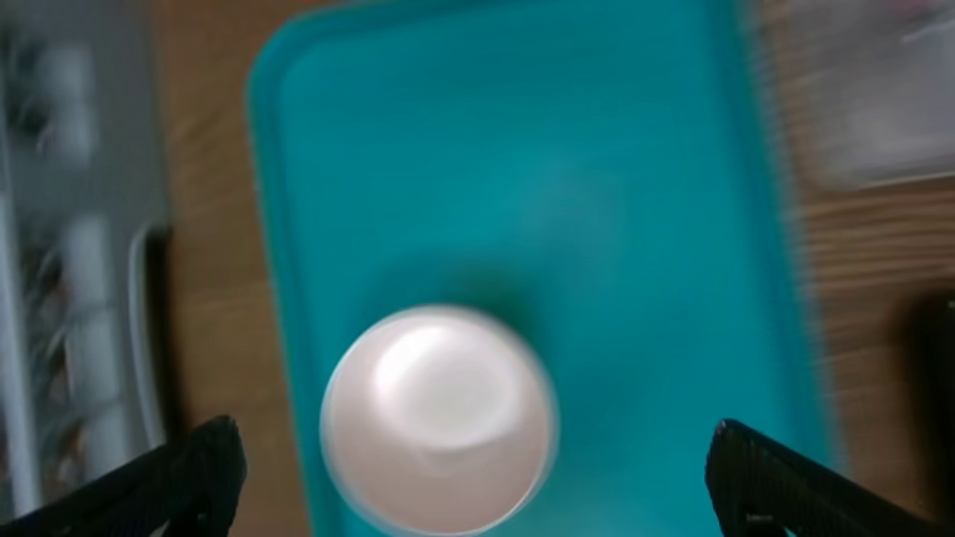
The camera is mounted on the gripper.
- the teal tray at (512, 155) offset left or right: 2.2 centimetres to the right.
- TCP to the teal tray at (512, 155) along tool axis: 22.3 centimetres.
